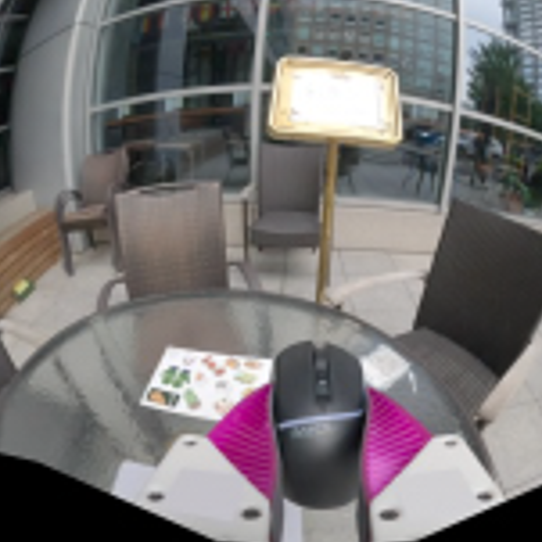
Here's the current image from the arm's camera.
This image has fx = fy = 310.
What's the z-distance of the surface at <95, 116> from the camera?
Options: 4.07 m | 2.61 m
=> 2.61 m
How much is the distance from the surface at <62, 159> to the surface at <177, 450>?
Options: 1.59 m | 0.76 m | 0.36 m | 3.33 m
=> 3.33 m
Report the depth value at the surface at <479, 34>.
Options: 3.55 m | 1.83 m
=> 1.83 m
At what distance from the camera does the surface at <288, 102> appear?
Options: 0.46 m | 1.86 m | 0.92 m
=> 0.92 m
